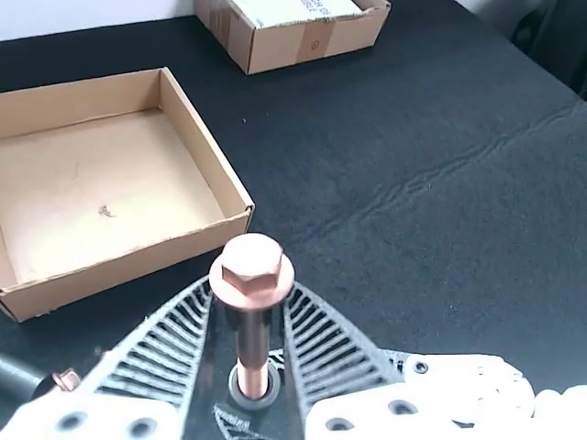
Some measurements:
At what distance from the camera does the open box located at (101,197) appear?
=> 29.7 centimeters
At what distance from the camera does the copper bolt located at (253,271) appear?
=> 11.2 centimeters
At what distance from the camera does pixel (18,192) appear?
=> 28.5 centimeters
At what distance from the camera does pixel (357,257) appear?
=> 33.5 centimeters
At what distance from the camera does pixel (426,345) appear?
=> 30.6 centimeters
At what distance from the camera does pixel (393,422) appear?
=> 7.3 centimeters
